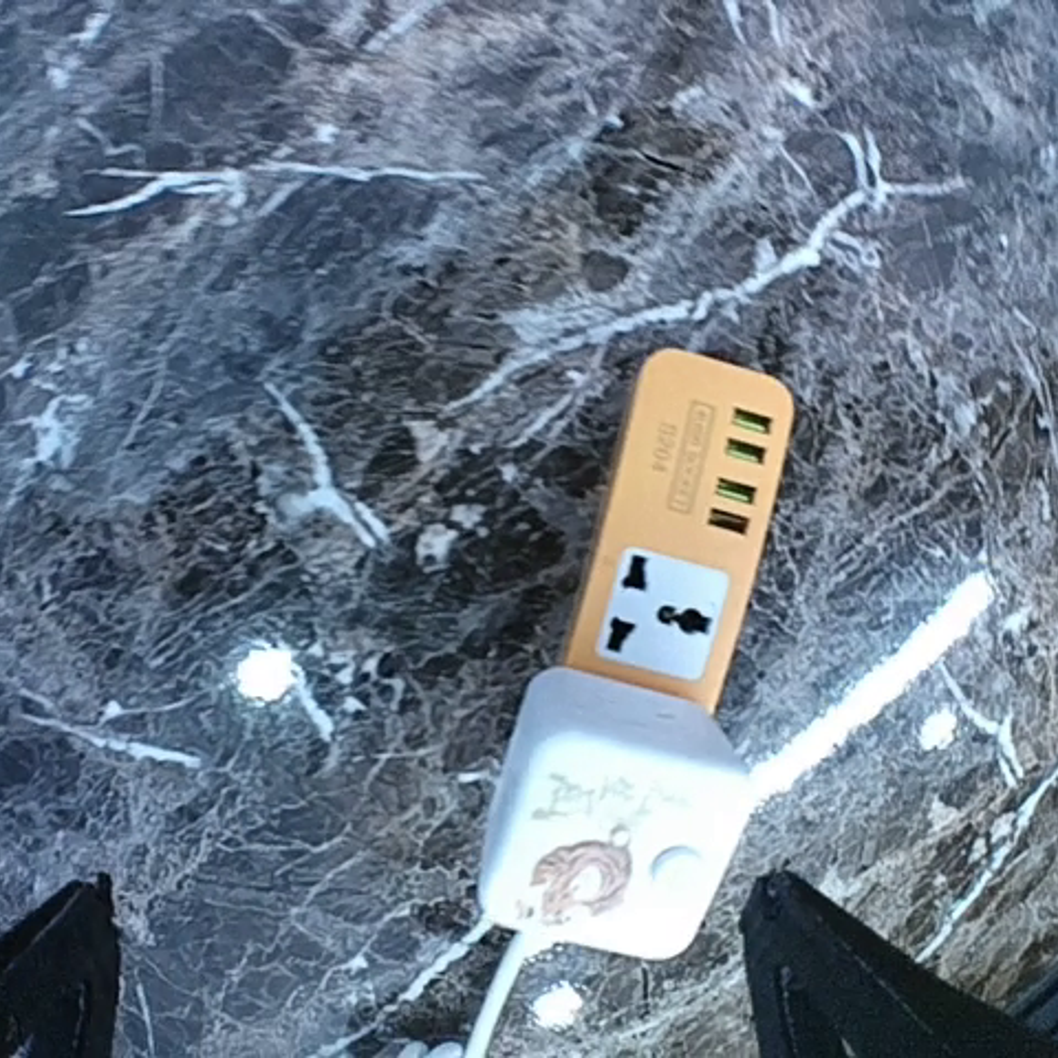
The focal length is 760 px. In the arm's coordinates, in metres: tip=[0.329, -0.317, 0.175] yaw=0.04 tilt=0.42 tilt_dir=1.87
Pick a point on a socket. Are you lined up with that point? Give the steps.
Socket: pixel (702, 450)
Where the gripper would land: (492, 684)
Offset right in the image ~ 0.065 m
Offset up in the image ~ 0.075 m
Image right, in the arm's axes = (cos(yaw), sin(yaw)) = (cos(0.04), sin(0.04)) = (0.999, 0.040)
Image up, in the arm's axes = (-sin(yaw), cos(yaw)) = (-0.040, 0.999)
Move = offset right * image right + offset up * image up = 0.065 * (0.999, 0.040) + 0.075 * (-0.040, 0.999) = (0.062, 0.078) m
New position = tip + move = (0.329, -0.317) + (0.062, 0.078) = (0.391, -0.239) m
Length of the move = sqrt(0.062**2 + 0.078**2) = 0.100 m
Lined up (within 0.02 m)? 0.100 >= 0.02, so no
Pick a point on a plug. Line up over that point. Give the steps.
Plug: pixel (624, 799)
Where the gripper would land: (492, 684)
Offset right in the image ~ 0.034 m
Offset up in the image ~ -0.007 m
Image right, in the arm's axes = (cos(yaw), sin(yaw)) = (cos(0.04), sin(0.04)) = (0.999, 0.040)
Image up, in the arm's axes = (-sin(yaw), cos(yaw)) = (-0.040, 0.999)
Move = offset right * image right + offset up * image up = 0.034 * (0.999, 0.040) + (-0.007) * (-0.040, 0.999) = (0.034, -0.006) m
New position = tip + move = (0.329, -0.317) + (0.034, -0.006) = (0.363, -0.323) m
Length of the move = sqrt(0.034**2 + (-0.006)**2) = 0.035 m
Lined up before moving (within 0.02 m)? 0.035 >= 0.02, so no
